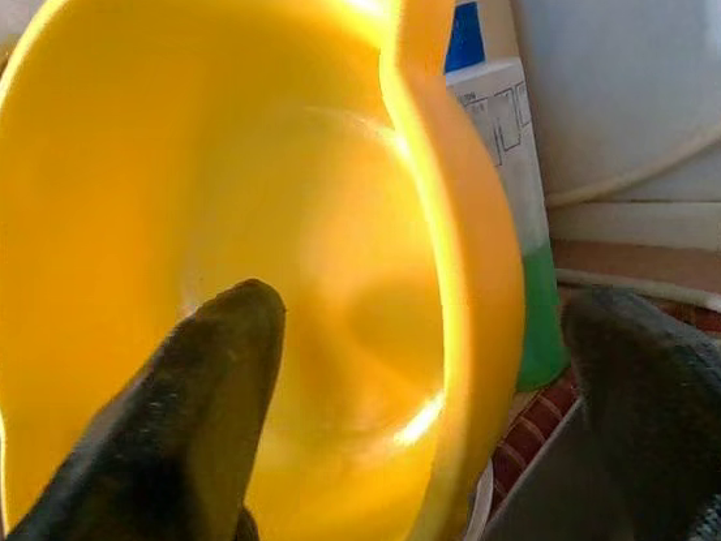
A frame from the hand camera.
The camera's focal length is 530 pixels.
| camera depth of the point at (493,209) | 7 centimetres |
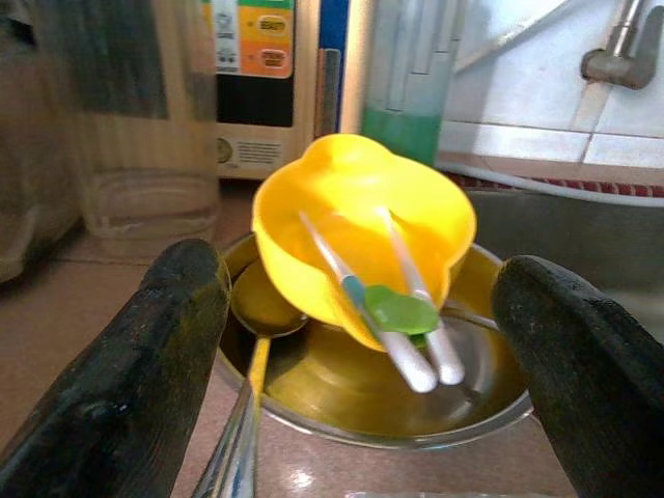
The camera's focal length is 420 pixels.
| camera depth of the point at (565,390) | 7 centimetres |
